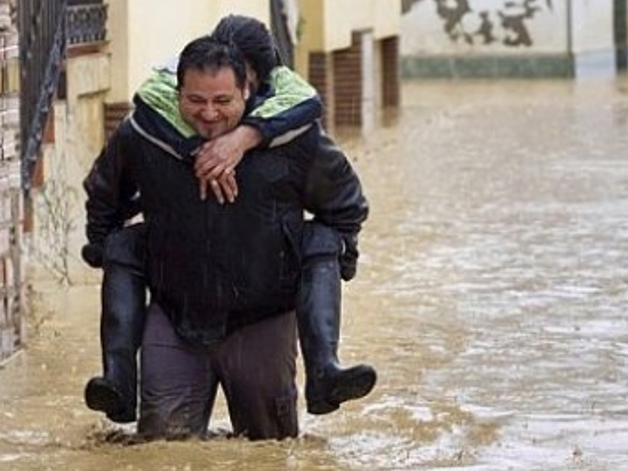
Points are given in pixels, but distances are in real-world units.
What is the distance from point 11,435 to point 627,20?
103 ft

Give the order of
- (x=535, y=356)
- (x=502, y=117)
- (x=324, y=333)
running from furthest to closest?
(x=502, y=117) > (x=535, y=356) > (x=324, y=333)

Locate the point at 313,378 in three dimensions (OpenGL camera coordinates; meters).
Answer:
(0.00, -0.41, -9.20)

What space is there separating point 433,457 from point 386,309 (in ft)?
14.3

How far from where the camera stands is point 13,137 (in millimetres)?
11790

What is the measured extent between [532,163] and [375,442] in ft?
44.5

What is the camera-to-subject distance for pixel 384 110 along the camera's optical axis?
3047 centimetres

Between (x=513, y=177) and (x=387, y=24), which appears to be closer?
(x=513, y=177)

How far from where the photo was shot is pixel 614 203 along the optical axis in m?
19.4

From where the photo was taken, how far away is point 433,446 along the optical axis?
32.0 feet

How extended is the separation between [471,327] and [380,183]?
27.3 ft

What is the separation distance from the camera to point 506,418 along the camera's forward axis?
34.0 ft

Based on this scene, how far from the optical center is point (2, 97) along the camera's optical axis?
11650mm

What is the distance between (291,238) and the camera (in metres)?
9.30

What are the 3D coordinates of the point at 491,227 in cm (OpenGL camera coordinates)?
(98, 5, -1788)

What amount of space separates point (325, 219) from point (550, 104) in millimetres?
22749

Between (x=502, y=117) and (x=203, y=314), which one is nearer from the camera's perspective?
(x=203, y=314)

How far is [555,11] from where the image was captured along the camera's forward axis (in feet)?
126

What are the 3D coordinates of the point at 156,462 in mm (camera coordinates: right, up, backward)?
(-448, -645, -9144)

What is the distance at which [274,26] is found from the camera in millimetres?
23056

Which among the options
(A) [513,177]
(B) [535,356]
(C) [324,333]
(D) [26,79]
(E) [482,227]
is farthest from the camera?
(A) [513,177]

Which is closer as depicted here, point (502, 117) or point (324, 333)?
point (324, 333)

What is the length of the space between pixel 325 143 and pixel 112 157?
2.03ft
